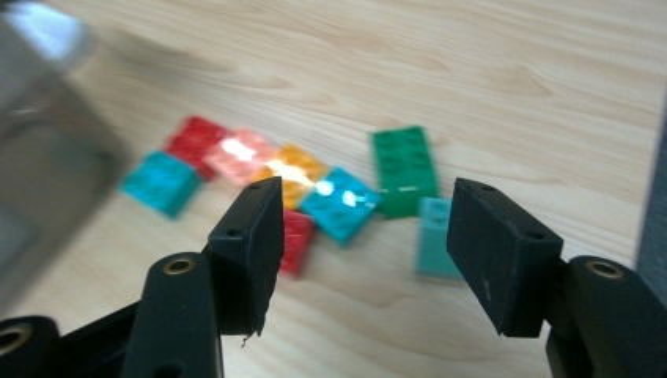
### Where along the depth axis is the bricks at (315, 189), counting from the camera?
Approximately 18.4 cm

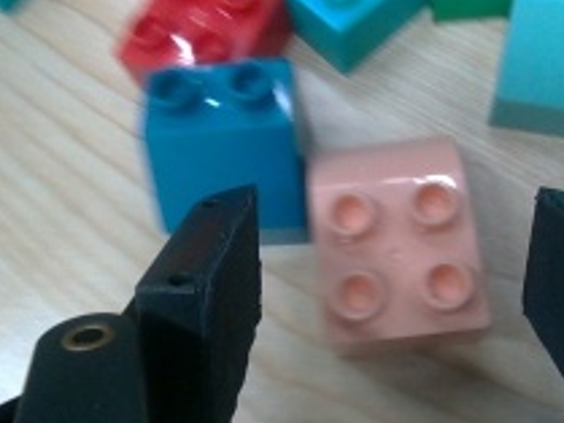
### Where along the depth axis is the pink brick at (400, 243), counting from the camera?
Approximately 11.2 cm

